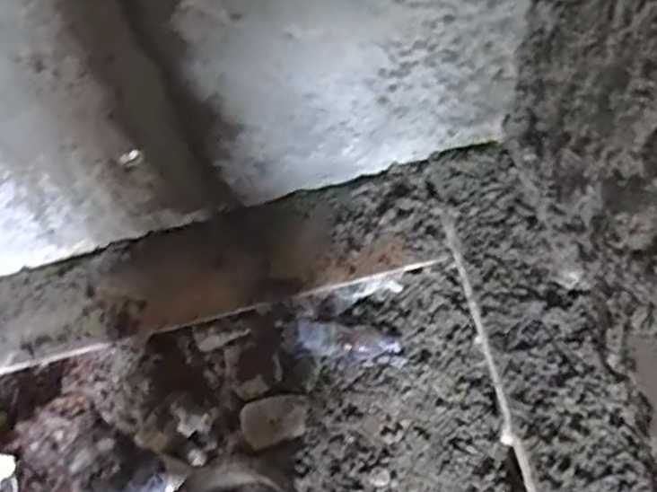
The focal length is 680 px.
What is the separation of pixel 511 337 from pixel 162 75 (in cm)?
76.7

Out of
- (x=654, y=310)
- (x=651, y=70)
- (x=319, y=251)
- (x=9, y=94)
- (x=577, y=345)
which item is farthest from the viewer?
(x=319, y=251)

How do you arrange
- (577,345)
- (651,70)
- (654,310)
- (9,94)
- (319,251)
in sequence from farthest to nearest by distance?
(319,251) > (577,345) > (9,94) > (654,310) > (651,70)

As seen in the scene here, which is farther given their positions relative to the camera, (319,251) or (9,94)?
(319,251)

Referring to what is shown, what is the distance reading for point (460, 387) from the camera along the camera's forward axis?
1.351 m

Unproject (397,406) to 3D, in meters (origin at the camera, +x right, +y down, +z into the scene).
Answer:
(0.139, 0.324, 1.377)

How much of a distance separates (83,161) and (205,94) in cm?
28.5

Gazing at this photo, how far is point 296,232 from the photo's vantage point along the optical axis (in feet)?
4.720

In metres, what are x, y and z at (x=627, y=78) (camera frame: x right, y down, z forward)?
(0.378, -0.212, 0.860)

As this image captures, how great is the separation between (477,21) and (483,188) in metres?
0.392

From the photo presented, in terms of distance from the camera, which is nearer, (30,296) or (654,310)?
(654,310)

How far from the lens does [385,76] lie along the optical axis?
46.80 inches

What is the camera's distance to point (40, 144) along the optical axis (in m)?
1.184

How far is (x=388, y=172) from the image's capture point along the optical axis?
1469mm

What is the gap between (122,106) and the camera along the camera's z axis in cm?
113.5

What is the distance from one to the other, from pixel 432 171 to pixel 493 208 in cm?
15.2

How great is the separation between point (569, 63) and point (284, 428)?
86.2 centimetres

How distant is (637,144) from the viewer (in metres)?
0.848

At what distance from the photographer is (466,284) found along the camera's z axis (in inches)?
53.06

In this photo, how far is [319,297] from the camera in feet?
4.744

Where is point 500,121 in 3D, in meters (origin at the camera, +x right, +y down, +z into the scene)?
(0.361, -0.261, 1.428)

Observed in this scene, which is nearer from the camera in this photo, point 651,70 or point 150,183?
point 651,70

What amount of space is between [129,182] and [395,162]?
55.7 cm
